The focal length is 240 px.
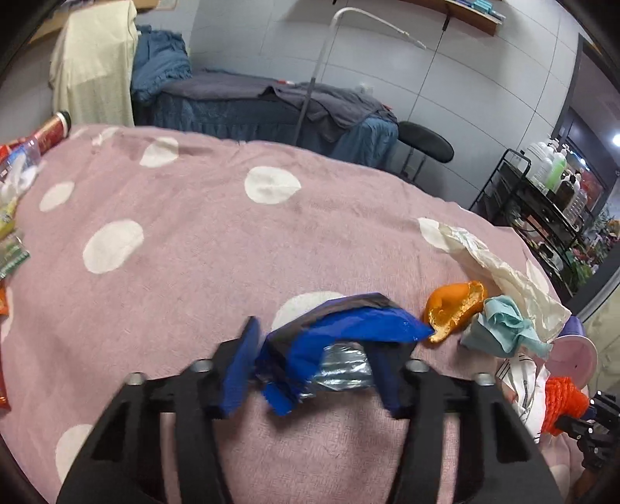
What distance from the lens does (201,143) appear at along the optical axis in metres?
0.30

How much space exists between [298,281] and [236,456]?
12.8cm

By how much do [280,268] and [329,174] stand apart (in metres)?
0.16

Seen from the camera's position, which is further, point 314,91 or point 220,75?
point 220,75

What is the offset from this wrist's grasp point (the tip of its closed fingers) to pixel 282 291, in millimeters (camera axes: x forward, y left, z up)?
(38, 20, 12)

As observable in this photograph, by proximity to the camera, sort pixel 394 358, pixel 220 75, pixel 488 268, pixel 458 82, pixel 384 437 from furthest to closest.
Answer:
pixel 220 75 > pixel 458 82 > pixel 488 268 > pixel 384 437 > pixel 394 358

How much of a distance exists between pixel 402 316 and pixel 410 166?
4.103 feet

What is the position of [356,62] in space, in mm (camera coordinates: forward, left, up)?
(995, -261, 1130)

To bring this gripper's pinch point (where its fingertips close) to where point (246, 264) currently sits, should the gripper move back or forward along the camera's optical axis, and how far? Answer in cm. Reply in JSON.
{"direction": "forward", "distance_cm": 4.9}

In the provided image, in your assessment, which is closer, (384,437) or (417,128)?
(384,437)

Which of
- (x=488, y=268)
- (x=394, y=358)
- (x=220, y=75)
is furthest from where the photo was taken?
(x=220, y=75)

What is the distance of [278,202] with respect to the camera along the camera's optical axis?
240 millimetres

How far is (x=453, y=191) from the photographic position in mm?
1102

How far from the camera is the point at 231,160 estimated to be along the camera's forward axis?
11.20 inches

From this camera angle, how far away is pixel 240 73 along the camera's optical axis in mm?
1395

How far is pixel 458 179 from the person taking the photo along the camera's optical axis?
1.05 metres

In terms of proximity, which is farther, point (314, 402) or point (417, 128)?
point (417, 128)

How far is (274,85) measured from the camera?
648mm

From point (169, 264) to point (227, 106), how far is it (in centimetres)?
88.9

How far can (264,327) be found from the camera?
14.7 cm

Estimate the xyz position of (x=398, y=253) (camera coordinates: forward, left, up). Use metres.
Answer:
(0.212, -0.081, 0.006)

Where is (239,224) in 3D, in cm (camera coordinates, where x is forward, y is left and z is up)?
(21.0, 6.6, 3.3)

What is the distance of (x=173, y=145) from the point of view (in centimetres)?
28.6

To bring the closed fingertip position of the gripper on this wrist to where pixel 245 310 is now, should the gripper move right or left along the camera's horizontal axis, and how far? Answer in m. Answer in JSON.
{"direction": "left", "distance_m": 0.043}

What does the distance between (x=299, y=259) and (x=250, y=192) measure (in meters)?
0.11

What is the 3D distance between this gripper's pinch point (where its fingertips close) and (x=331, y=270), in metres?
0.07

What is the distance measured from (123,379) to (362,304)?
0.481 feet
